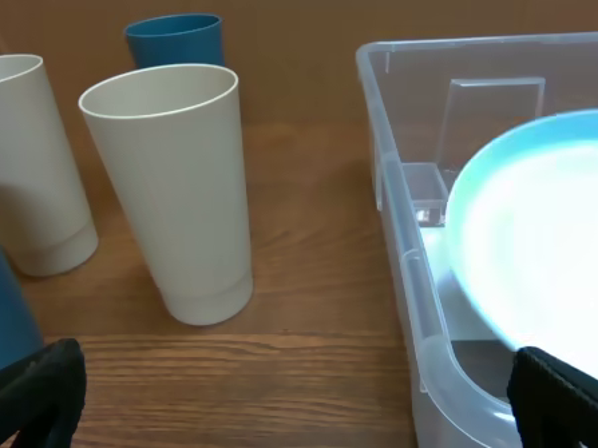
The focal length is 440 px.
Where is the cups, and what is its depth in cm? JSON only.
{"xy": [173, 195], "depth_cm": 24.2}
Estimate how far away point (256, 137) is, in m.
0.581
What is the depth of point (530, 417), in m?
0.088
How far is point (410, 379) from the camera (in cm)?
26.8
